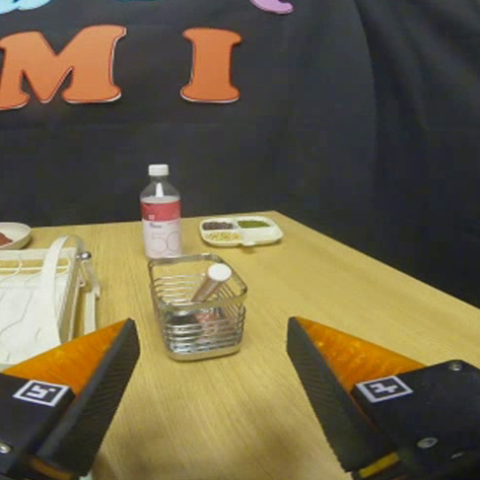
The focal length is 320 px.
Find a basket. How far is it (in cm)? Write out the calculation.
Pixel: (204, 326)
Opposite edges: (155, 312), (243, 301)
Size in pixels = sqrt((243 - 155)^2 + (312 - 301)^2) = 89 px
Physical size ≈ 7.0 cm
Distance from the camera = focal length * physical size / size in pixels = 320 * 7.0 / 89 = 25.2 cm
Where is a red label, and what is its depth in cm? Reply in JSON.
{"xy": [156, 210], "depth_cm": 46.7}
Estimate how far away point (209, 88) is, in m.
0.729
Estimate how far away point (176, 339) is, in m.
0.255
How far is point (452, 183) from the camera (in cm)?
64.4
